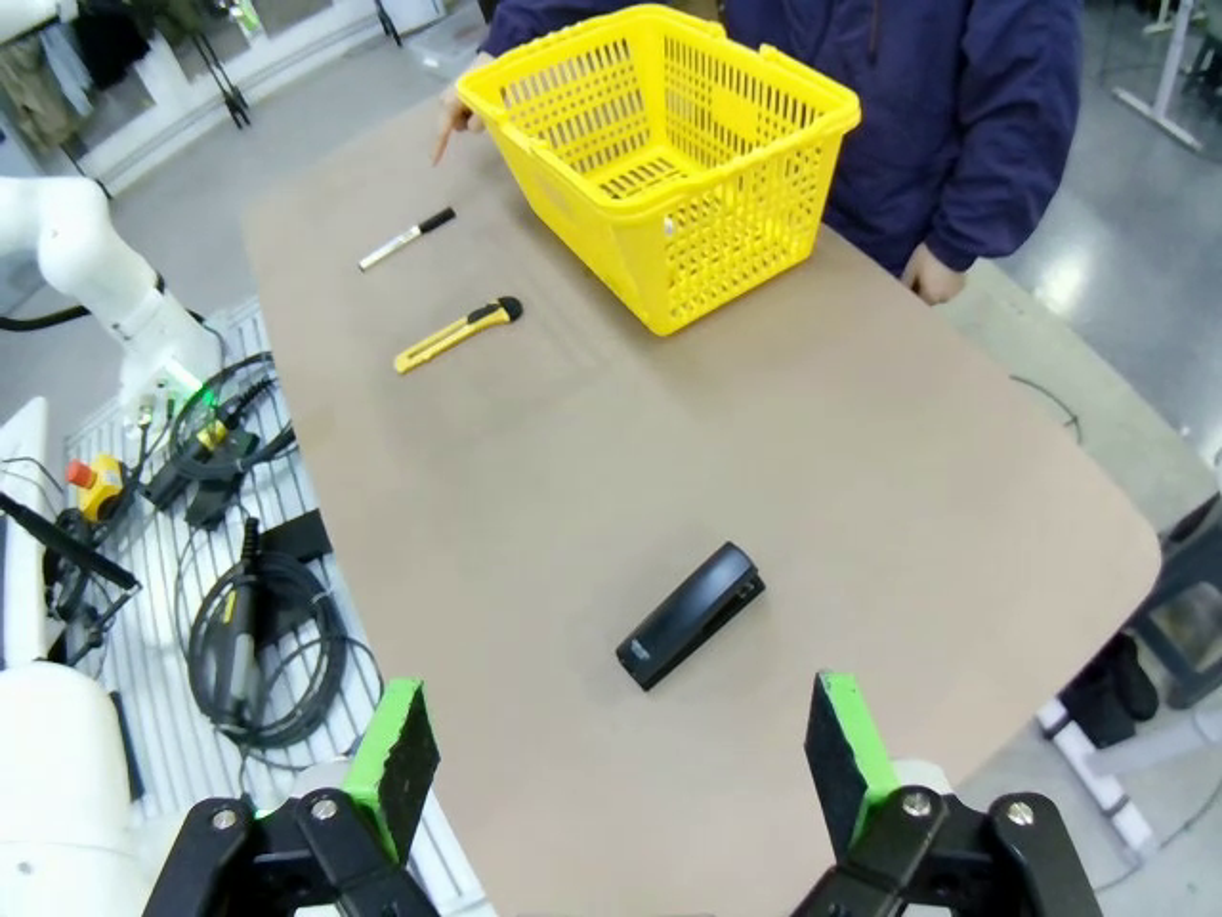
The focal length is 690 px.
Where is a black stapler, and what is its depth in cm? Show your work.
Pixel: (692, 614)
Edges: (627, 670), (751, 560)
Size in pixels = sqrt((751 - 627)**2 + (670 - 560)**2) = 166 px
Physical size ~ 11.3 cm
Depth = focal length * physical size / size in pixels = 690 * 11.3 / 166 = 47.0 cm
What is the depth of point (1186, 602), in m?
1.158
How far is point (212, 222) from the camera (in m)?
2.721
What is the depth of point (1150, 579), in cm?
44.0
